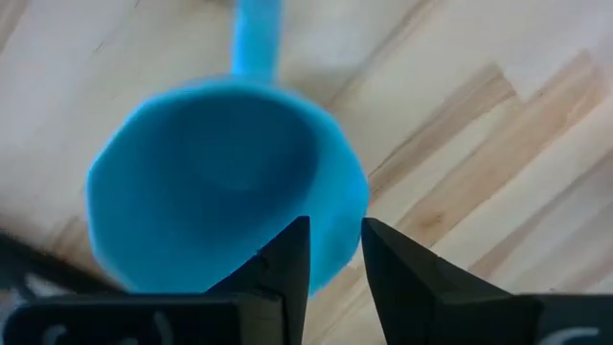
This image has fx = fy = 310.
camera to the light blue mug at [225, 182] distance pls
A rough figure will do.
roughly 0.17 metres
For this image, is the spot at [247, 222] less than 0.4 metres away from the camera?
yes
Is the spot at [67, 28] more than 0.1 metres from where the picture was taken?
yes
